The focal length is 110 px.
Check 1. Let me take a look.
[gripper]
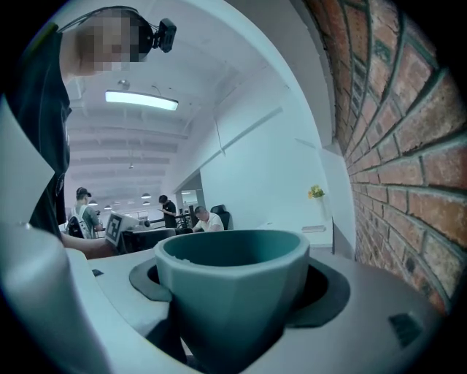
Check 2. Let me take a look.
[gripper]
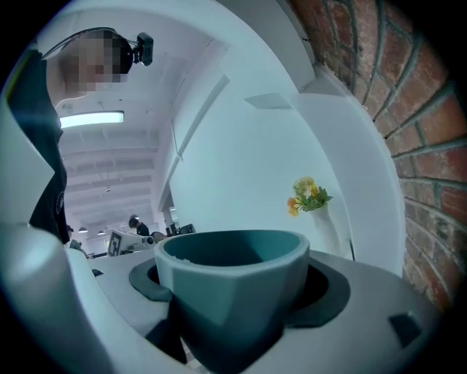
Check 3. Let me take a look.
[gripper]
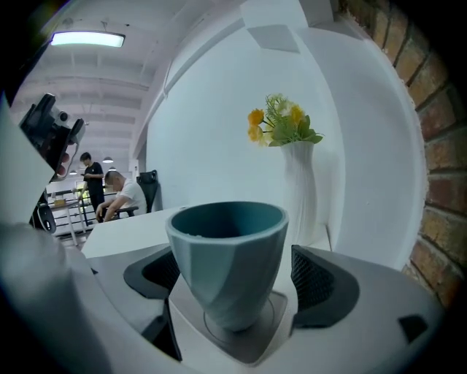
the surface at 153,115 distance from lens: 1.4 m
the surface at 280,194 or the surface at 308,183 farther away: the surface at 280,194
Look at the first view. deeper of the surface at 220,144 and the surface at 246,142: the surface at 220,144
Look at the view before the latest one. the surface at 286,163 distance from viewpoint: 0.5 m
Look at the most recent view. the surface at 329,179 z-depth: 0.3 m
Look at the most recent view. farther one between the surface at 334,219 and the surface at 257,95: the surface at 257,95
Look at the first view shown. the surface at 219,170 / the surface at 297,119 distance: 1.5 m
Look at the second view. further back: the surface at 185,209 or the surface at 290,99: the surface at 185,209
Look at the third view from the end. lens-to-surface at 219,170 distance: 2.1 m
